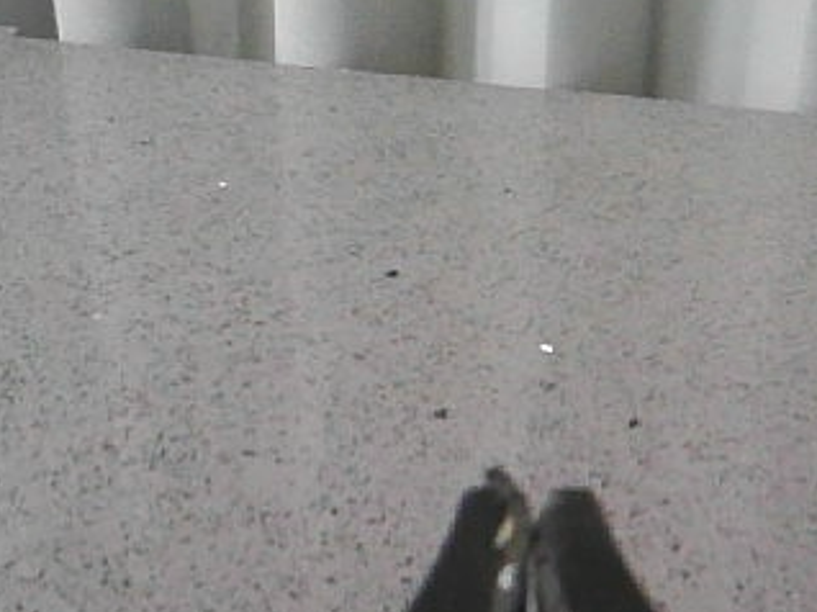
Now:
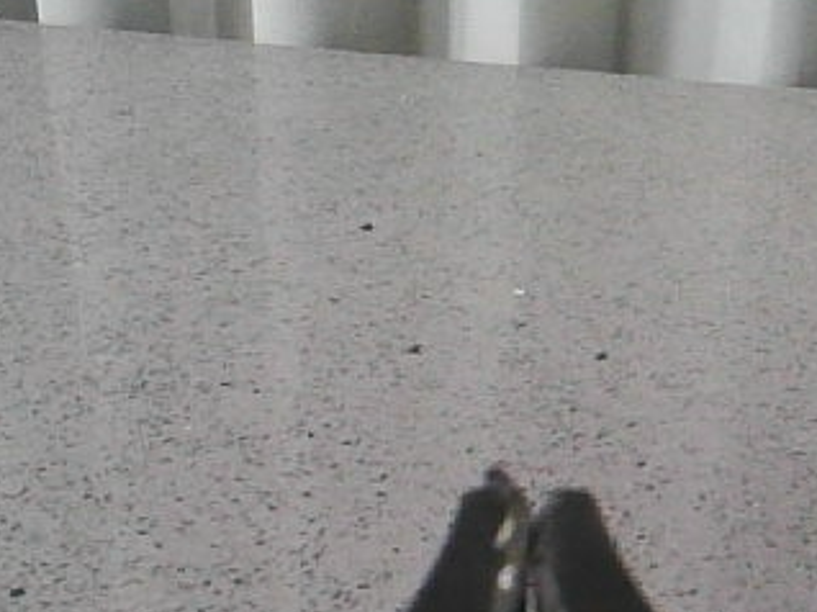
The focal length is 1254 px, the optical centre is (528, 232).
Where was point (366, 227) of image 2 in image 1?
[390, 274]
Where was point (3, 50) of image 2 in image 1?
[23, 71]
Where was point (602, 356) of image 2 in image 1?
[634, 422]
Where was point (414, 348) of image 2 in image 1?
[441, 412]
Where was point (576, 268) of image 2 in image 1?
[607, 320]
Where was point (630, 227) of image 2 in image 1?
[662, 273]
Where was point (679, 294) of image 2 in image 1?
[713, 350]
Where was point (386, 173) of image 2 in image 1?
[412, 211]
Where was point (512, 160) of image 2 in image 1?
[540, 196]
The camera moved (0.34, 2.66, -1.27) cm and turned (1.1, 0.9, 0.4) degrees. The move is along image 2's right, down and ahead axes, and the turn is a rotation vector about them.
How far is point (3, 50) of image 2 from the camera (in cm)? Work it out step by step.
Match in image 1: (23, 71)
Lens distortion: small
With the camera's turn undone = (23, 71) rotated by (-1.1, -0.9, -0.4) degrees = (0, 98)
Disparity in y = 98 - 50 = 48 px
Pixels from centre = 98 - 232 = -134 px
Depth = (focal length * move down - pixels from centre * move ahead) / disparity = (1254 * 2.66 - (-134) * (-1.27)) / 48 = (3335.64 - 170.18) / 48 = 3165.46 / 48 = 65.9 cm
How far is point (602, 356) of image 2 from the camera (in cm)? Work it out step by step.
Match in image 1: (634, 422)
Lens distortion: small
With the camera's turn undone = (634, 422) rotated by (-1.1, -0.9, -0.4) degrees = (616, 446)
Disparity in y = 446 - 356 = 90 px
Pixels from centre = 446 - 232 = 214 px
Depth = (focal length * move down - pixels from centre * move ahead) / disparity = (1254 * 2.66 - 214 * (-1.27)) / 90 = (3335.64 - (-271.78)) / 90 = 3607.42 / 90 = 40.1 cm
